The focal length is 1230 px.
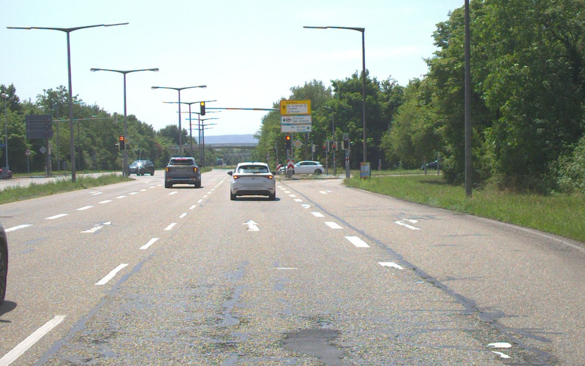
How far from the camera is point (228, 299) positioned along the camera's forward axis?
1304 cm

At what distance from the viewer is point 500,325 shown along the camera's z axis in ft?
36.8

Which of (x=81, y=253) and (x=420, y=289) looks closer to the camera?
(x=420, y=289)

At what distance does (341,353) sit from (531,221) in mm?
18329

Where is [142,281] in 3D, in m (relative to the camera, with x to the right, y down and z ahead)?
(-1.82, 1.19, 14.88)

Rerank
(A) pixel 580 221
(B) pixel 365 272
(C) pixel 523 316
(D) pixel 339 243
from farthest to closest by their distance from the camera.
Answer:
(A) pixel 580 221, (D) pixel 339 243, (B) pixel 365 272, (C) pixel 523 316

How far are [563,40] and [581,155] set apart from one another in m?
7.00

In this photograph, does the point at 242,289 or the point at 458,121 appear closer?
the point at 242,289

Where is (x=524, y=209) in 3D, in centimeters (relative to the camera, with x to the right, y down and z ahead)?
(540, 61, 2856)

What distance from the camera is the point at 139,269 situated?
1636 cm

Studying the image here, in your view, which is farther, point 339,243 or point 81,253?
point 339,243

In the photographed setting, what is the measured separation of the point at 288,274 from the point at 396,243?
19.4 ft

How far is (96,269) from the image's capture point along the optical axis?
16.3 meters

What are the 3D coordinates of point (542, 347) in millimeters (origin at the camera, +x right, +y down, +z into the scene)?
(1977, 1293, 9711)

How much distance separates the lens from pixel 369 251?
19590 mm

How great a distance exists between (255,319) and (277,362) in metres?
2.37

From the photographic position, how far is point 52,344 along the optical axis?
10.00 metres

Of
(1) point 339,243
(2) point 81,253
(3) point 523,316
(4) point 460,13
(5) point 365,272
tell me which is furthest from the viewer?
(4) point 460,13

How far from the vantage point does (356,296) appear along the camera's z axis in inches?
525

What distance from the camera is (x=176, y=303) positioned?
12790mm

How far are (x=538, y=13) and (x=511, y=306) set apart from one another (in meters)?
41.6

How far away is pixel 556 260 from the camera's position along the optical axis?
1750cm

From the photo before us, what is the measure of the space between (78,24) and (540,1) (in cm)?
2869
